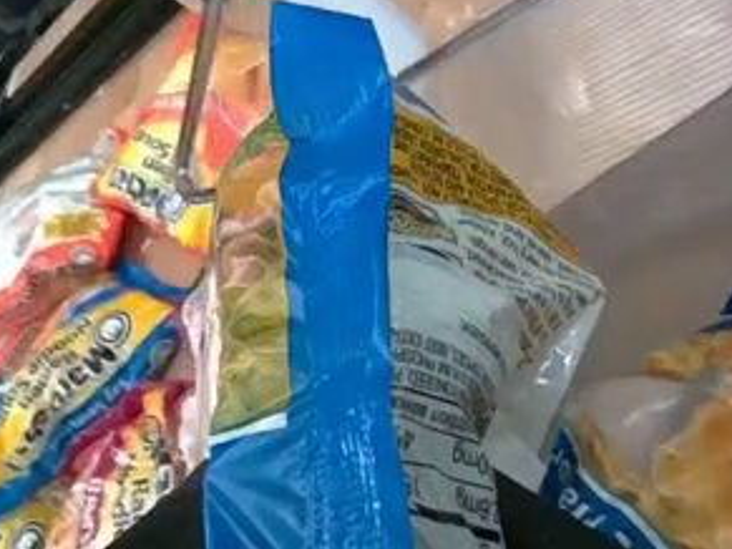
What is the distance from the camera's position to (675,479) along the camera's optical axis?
153mm

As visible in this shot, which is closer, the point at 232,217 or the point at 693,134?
the point at 232,217

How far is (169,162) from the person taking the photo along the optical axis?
0.397 meters

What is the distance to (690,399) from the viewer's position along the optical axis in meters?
0.159

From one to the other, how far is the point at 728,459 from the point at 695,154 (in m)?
0.121

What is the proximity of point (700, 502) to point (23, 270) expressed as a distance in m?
0.399

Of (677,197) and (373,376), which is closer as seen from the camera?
(373,376)

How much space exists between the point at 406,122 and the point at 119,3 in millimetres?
559

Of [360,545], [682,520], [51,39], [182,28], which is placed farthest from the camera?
[51,39]

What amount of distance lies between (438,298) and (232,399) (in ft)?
0.100

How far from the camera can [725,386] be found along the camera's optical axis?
15.8 centimetres

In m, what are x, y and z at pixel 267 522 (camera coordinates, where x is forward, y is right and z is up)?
(0.071, -0.009, -0.022)

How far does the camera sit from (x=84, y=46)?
2.102 feet

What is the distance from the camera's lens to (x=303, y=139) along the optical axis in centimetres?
9.6

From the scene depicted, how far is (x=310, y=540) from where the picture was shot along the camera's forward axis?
0.231ft

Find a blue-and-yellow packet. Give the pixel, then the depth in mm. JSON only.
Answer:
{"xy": [318, 389], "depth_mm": 78}

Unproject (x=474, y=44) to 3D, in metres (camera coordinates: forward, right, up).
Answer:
(0.336, 0.041, 0.090)

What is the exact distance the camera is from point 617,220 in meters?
0.255
